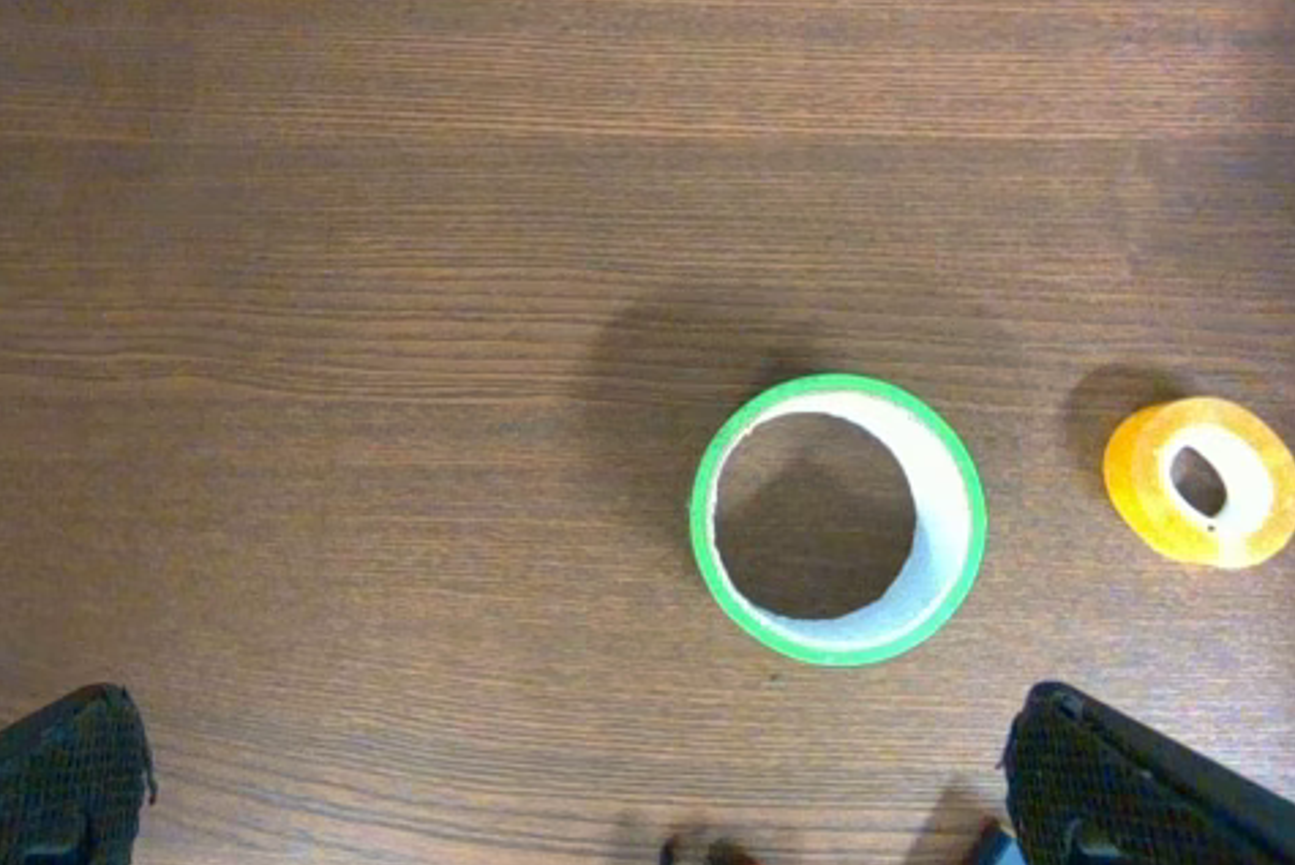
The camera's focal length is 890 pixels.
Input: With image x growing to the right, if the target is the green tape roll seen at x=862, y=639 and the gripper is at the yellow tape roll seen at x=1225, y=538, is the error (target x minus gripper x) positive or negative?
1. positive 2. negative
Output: 2
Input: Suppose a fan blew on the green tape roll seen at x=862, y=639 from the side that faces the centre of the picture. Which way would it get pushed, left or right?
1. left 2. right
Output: 2
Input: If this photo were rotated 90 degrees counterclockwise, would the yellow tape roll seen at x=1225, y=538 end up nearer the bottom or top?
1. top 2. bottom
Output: 1
